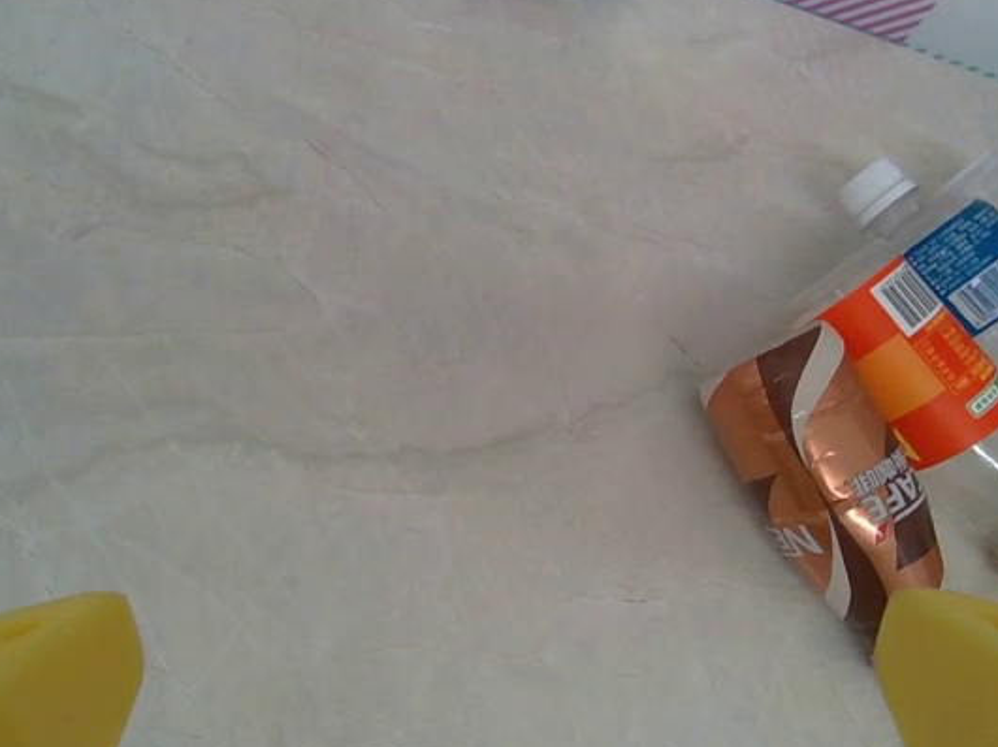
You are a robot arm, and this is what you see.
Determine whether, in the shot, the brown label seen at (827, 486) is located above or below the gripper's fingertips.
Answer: above
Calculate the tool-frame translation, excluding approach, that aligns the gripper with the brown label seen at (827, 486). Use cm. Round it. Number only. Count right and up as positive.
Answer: (+12, -9)
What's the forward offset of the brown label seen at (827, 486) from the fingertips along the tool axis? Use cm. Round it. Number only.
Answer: 15
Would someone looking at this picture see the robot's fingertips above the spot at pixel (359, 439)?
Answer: no
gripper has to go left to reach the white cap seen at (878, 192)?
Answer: no
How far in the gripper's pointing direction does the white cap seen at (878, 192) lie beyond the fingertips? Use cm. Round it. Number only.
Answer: 27
